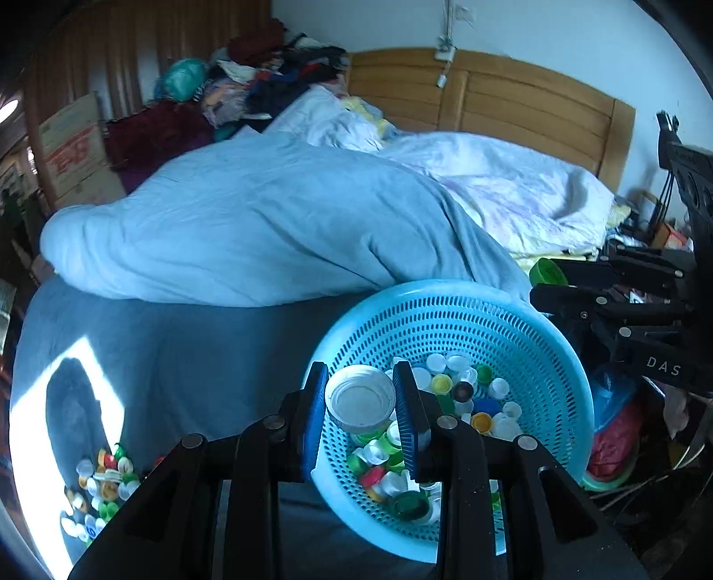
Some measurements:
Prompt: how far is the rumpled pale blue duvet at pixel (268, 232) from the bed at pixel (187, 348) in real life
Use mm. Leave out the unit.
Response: 291

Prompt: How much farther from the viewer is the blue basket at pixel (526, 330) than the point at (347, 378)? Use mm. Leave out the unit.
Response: 224

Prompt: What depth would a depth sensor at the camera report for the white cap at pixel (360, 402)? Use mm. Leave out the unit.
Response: 105

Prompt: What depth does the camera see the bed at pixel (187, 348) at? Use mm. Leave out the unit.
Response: 430

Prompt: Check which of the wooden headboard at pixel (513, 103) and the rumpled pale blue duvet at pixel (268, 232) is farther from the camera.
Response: wooden headboard

